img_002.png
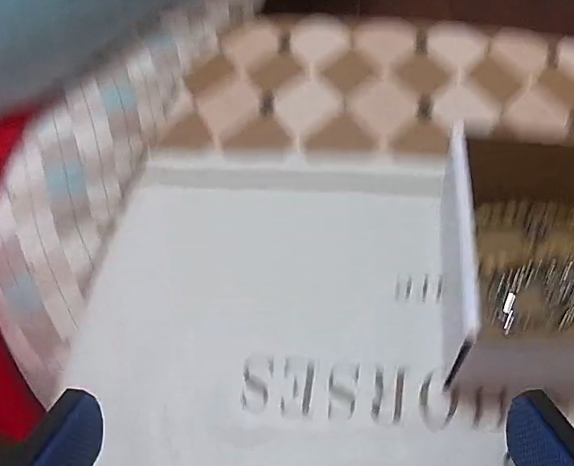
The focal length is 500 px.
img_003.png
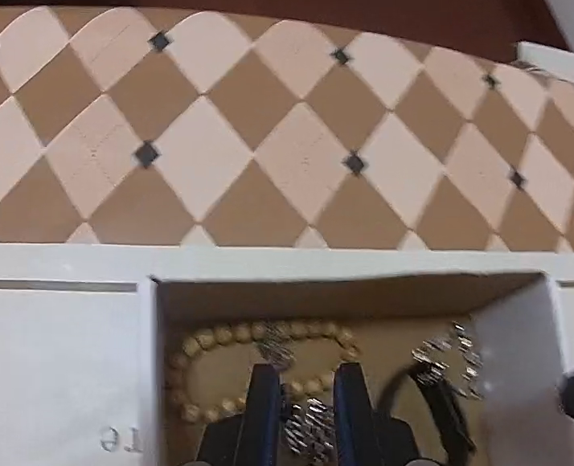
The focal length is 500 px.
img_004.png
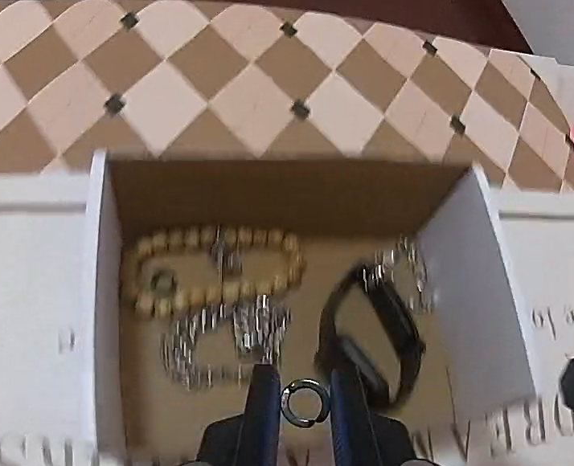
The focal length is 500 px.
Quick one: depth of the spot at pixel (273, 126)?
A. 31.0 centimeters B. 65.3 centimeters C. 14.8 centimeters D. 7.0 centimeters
A

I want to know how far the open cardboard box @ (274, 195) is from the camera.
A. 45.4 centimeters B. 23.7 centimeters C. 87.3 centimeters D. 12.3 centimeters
B

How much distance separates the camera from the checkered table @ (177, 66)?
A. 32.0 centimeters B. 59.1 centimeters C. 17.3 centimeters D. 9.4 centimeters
A

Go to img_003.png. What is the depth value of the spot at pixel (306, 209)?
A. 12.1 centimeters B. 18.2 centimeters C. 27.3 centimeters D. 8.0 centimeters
C

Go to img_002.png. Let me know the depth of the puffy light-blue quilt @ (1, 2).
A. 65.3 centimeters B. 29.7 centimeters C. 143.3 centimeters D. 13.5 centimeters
B

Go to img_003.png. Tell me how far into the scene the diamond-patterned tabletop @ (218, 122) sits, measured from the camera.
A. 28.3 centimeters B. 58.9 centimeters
A

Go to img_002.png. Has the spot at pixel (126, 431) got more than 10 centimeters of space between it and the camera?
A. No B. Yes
B

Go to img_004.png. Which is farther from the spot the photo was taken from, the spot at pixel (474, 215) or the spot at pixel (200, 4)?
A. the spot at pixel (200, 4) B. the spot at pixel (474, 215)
A

